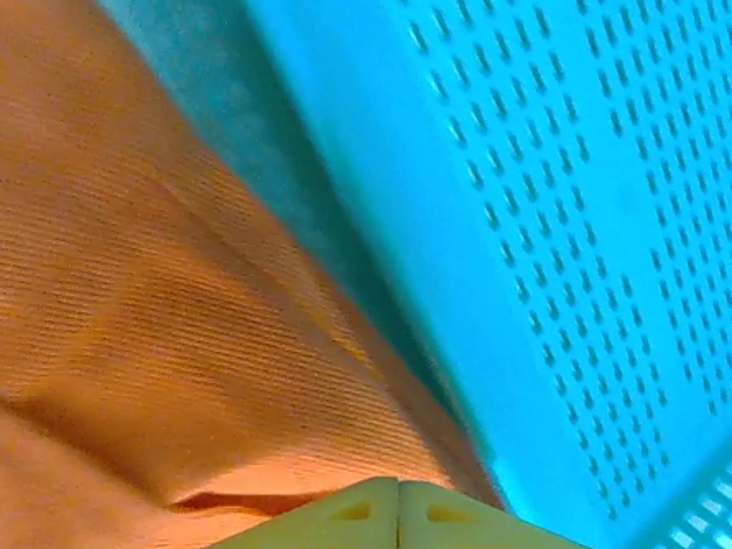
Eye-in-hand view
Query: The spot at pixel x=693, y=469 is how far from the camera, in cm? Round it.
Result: 29 centimeters.
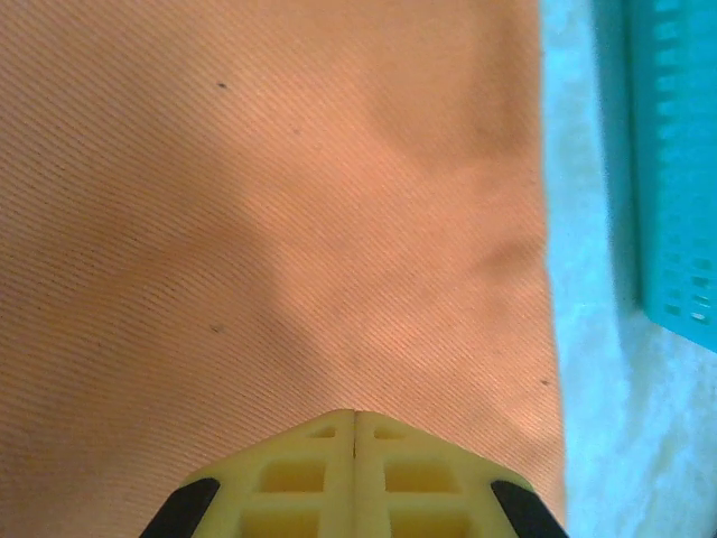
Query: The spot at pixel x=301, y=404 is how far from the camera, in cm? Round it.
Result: 11 centimeters.
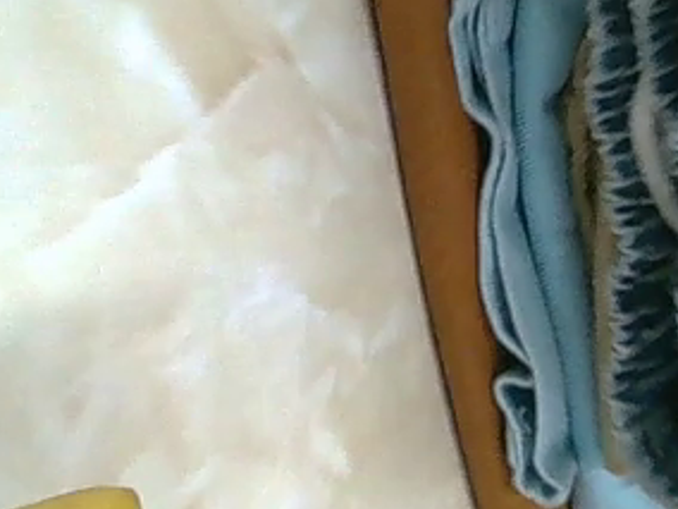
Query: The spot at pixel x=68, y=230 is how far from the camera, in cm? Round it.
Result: 15 centimeters.
